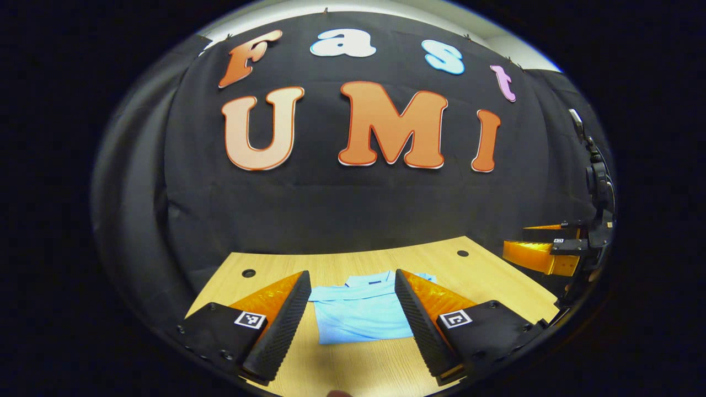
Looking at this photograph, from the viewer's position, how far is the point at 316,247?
0.644m

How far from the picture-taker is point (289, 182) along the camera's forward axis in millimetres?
520

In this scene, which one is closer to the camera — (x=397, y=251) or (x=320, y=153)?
(x=320, y=153)

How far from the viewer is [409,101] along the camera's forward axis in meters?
0.455

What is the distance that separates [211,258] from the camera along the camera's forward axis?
0.599 meters

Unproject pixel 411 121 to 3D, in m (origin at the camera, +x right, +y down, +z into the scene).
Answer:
(0.183, -0.284, 0.476)

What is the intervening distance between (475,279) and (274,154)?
80.7cm

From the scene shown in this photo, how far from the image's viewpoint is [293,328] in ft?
0.266

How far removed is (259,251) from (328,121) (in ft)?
2.012

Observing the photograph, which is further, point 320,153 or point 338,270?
point 338,270

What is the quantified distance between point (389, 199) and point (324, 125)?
1.124 ft

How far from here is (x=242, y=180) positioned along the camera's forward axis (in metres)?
0.501

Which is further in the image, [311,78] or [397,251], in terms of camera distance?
[397,251]

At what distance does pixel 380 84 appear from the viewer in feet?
1.434

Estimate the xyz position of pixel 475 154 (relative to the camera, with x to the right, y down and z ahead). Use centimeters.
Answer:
(47.6, -20.4, 53.9)

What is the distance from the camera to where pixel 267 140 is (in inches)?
18.66

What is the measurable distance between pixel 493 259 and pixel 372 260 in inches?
20.38

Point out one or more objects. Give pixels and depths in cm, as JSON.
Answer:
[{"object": "light blue polo shirt", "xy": [359, 314], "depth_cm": 36.7}, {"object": "wooden table", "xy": [485, 276], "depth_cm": 43.5}]
